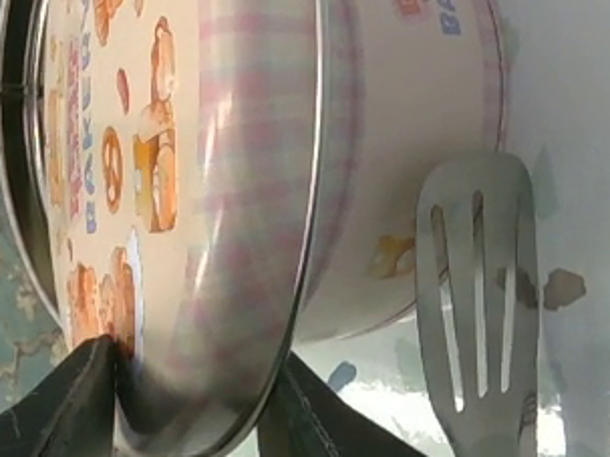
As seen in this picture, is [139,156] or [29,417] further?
[139,156]

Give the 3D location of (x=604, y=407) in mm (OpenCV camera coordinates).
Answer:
(65, 39, 182)

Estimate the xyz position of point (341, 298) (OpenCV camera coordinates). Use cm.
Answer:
(0.8, 1.6, 17.7)

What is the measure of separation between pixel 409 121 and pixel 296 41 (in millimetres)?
66

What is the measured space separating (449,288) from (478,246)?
1.2cm

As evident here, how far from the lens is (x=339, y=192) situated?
0.155 meters

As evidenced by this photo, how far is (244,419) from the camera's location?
0.389 feet

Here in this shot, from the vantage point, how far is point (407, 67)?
0.164 m

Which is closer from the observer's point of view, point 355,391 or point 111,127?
point 111,127

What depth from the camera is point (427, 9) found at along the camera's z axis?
171 mm

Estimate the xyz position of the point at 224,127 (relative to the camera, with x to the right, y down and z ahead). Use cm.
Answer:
(-1.0, -1.3, 10.0)

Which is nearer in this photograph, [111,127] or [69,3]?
[111,127]

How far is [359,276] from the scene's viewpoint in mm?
175

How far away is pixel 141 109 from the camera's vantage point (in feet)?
0.391

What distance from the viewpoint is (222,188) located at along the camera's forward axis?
0.101 meters

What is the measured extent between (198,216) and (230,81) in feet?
0.059

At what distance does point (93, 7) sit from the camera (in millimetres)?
140

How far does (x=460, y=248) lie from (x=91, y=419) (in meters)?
0.088

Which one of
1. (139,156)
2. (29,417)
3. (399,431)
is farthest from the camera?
(399,431)

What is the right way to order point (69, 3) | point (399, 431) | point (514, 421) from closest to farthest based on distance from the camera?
point (69, 3) < point (514, 421) < point (399, 431)

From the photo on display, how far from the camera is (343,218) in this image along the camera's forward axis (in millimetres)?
160

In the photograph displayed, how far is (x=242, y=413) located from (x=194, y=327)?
0.058 ft
